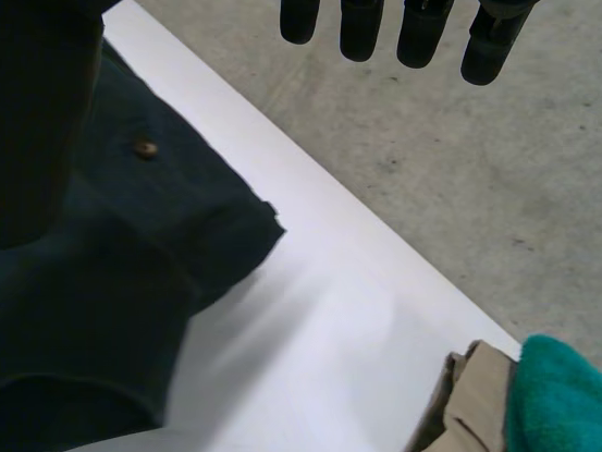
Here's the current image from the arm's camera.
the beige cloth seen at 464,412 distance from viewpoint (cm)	28.9
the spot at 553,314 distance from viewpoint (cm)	61.3
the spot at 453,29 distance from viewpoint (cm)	56.0
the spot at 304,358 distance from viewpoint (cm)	31.6
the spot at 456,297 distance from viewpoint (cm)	61.4
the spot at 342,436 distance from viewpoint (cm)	28.1
